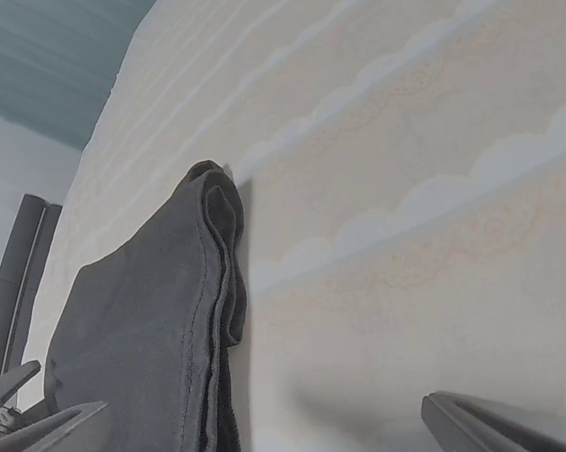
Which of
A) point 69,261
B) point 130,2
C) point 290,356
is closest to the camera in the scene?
point 290,356

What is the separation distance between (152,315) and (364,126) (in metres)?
0.166

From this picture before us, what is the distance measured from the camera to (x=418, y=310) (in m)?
0.101

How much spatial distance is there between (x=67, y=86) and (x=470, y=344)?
224.7 centimetres

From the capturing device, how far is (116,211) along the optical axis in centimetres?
37.3

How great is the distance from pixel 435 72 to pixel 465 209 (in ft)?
0.205

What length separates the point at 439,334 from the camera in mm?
93

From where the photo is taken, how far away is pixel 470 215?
0.326 ft

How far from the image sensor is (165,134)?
0.342 metres

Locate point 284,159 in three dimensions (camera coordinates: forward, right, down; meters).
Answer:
(0.176, 0.001, -0.035)

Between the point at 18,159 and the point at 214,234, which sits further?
the point at 18,159

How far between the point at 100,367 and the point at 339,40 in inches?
11.10

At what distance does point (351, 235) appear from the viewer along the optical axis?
0.426 feet

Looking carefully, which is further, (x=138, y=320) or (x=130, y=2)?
(x=130, y=2)

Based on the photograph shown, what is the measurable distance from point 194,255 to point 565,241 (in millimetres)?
165

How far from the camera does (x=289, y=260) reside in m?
0.149

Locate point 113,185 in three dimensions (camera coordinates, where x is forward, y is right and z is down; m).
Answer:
(0.435, -0.234, -0.057)

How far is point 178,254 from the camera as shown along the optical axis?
0.198m

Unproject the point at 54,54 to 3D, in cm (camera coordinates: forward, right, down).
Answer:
(149.5, -122.2, -94.9)

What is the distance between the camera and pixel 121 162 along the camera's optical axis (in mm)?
446

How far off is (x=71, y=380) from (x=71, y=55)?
1.912m

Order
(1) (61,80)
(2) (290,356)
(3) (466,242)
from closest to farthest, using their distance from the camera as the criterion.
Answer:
(3) (466,242) < (2) (290,356) < (1) (61,80)

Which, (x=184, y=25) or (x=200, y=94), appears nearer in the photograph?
(x=200, y=94)
